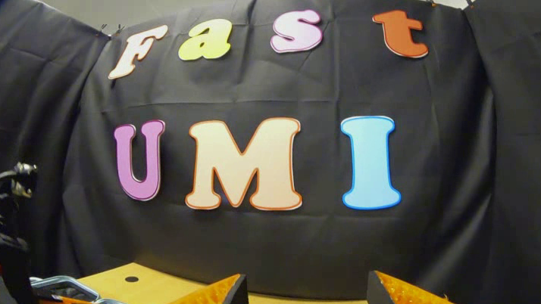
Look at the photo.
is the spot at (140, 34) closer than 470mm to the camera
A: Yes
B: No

B: No

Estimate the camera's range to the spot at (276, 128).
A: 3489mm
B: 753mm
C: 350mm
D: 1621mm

B: 753mm

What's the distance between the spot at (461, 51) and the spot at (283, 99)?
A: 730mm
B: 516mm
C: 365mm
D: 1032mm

A: 730mm

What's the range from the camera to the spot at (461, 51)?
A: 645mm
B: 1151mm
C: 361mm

A: 645mm

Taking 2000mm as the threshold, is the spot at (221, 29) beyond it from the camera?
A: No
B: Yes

A: No

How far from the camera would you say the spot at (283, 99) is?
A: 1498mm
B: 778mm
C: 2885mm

B: 778mm

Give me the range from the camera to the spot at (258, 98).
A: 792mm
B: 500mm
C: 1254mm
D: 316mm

A: 792mm

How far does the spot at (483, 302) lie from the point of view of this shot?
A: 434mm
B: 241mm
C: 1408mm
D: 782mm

A: 434mm

